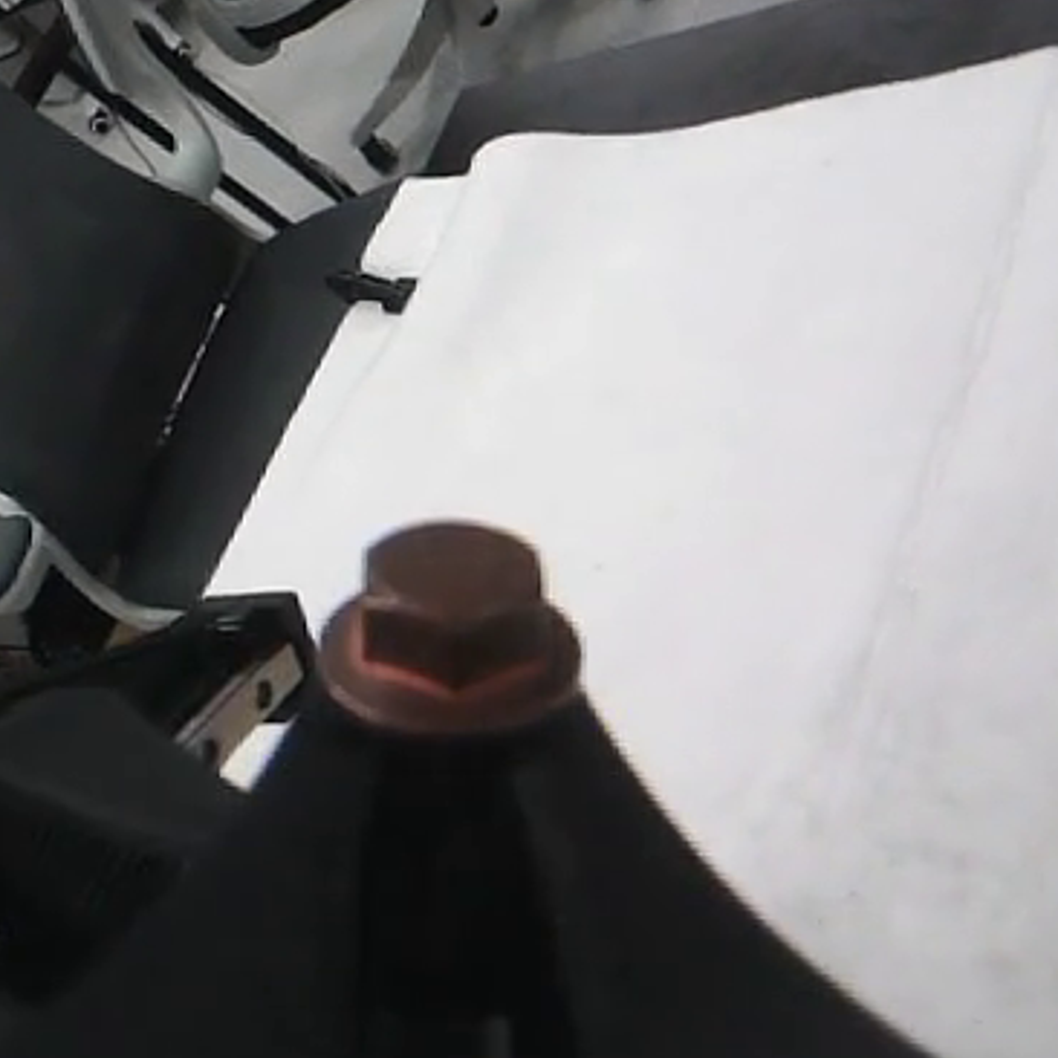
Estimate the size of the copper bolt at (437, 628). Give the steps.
Actual size ≈ 1.8 cm
Endpoints: (328, 628), (570, 628)
Apparent size = 570 - 328 = 242 px
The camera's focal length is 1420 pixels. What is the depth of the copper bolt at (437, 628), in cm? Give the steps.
Distance from the camera = focal length · actual size / apparent size = 1420 · 1.8 / 242 = 10.6 cm
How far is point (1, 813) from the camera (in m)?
0.16
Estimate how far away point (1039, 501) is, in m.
0.43
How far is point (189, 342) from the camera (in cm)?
165.5
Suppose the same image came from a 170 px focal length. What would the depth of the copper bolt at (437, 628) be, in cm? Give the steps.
Distance from the camera = focal length · actual size / apparent size = 170 · 1.8 / 242 = 1.3 cm
